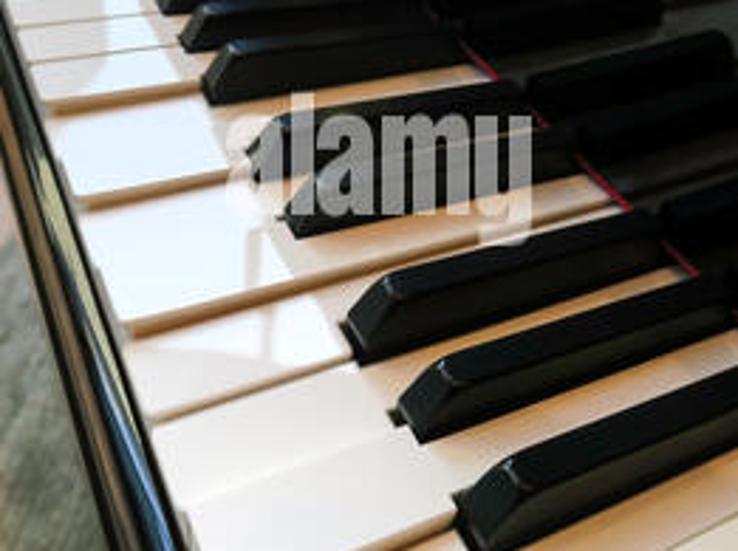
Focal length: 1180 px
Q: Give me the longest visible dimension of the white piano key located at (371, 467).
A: 13.5cm
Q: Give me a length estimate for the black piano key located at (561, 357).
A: 8.9cm
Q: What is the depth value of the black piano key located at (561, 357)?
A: 30.2cm
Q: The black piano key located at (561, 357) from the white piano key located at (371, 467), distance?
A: 5.7cm
